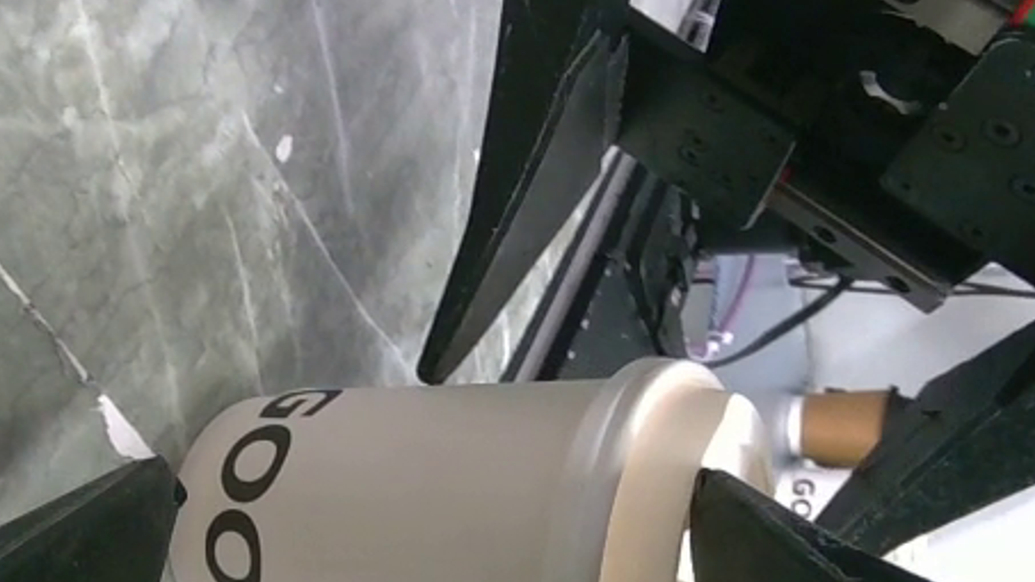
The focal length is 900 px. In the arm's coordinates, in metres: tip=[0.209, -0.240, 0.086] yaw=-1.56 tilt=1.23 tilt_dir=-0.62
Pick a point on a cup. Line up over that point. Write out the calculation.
Cup: at (416, 558)
Where the gripper would land: (105, 455)
Error right in the picture ~ 0.010 m
Error up in the picture ~ -0.015 m
Picture right, in the arm's axes = (cos(yaw), sin(yaw)) = (cos(-1.56), sin(-1.56)) = (0.011, -1.000)
Picture up, in the arm's axes = (-sin(yaw), cos(yaw)) = (1.000, 0.011)
Move = error right * picture right + error up * picture up = 0.010 * (0.011, -1.000) + (-0.015) * (1.000, 0.011) = (-0.015, -0.010) m
Target = tip + move = (0.209, -0.240) + (-0.015, -0.010) = (0.194, -0.250) m
Length of the move = sqrt((-0.015)**2 + (-0.010)**2) = 0.018 m
Already lined up (within 0.02 m)? 0.018 < 0.02, so yes
